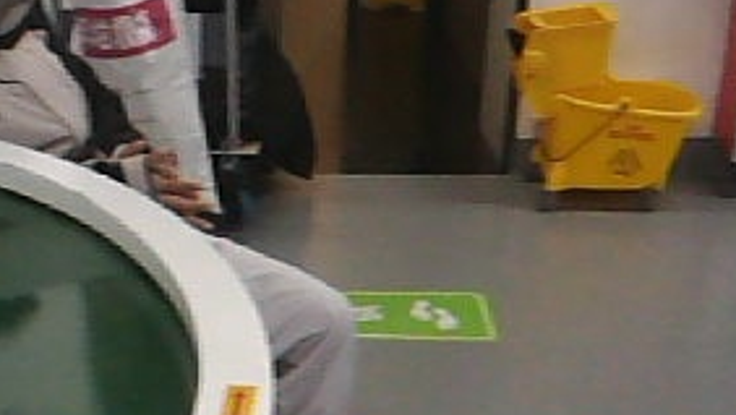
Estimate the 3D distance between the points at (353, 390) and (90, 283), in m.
0.779
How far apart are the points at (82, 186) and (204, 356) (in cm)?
41.5
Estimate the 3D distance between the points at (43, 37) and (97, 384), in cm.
97.1
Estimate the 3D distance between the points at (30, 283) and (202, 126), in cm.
198.2
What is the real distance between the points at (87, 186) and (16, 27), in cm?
50.2
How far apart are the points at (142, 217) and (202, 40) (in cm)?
189.3
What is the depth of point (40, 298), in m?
1.277
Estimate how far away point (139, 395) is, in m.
1.109
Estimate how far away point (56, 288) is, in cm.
130.5
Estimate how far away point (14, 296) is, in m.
1.291
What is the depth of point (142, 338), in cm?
121.1
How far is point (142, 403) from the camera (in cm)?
109.8
